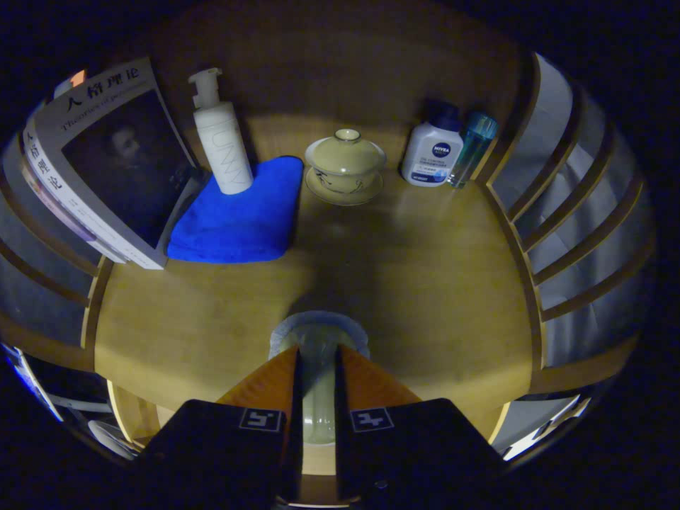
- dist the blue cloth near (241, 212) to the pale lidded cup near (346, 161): 117 millimetres
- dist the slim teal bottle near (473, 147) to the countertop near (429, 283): 197 millimetres
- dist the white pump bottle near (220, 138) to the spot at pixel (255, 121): 49 millimetres
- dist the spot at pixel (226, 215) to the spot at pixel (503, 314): 310 millimetres
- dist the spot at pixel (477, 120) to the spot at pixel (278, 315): 312 millimetres
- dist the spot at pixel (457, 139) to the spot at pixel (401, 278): 184 millimetres
